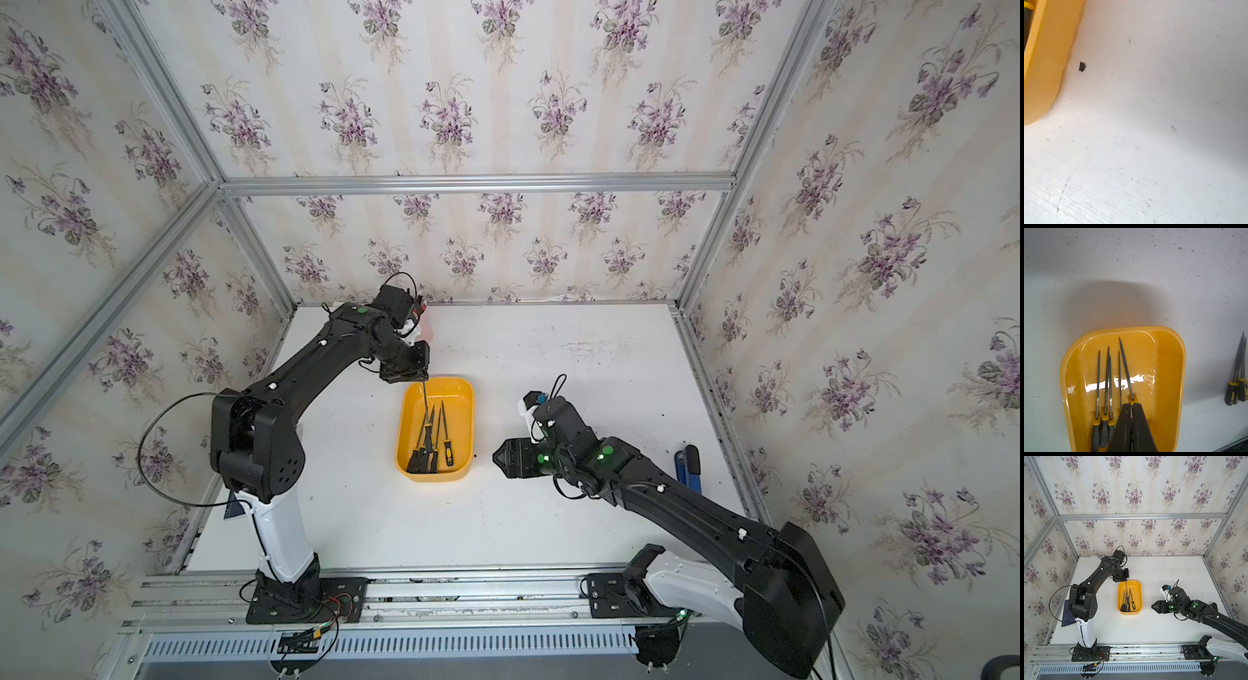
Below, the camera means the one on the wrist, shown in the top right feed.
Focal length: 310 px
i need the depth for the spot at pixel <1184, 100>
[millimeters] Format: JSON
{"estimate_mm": 210}
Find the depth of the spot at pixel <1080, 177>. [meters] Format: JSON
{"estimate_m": 0.23}
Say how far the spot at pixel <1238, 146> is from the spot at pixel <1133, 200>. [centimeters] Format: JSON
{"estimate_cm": 7}
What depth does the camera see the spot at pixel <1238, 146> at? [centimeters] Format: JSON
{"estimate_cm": 20}
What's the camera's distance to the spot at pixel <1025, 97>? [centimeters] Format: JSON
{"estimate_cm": 18}
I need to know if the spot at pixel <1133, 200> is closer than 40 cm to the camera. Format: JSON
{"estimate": true}
